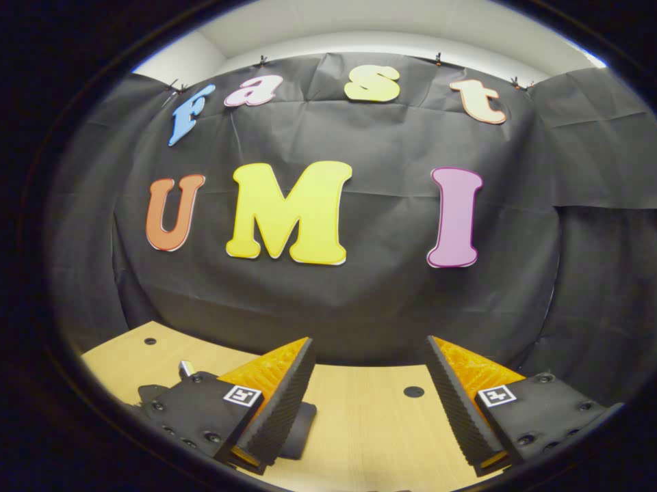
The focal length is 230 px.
How much distance lies between the spot at pixel (495, 319) and the spot at pixel (220, 243), point to point in millimeters? Tell me briefly.

approx 975 mm

How much distance lies between the spot at pixel (200, 229) and the spot at pixel (374, 292), point to point in millimeters? Tell me briefly.

approx 619 mm

How much distance lies between the spot at pixel (471, 185) and the spot at pixel (387, 298), point to point in millimeters? Tell me briefly.

approx 454 mm

Depth estimate for the spot at pixel (374, 292), please. Answer in millimeters. Tell me briefly.

It's roughly 589 mm from the lens.

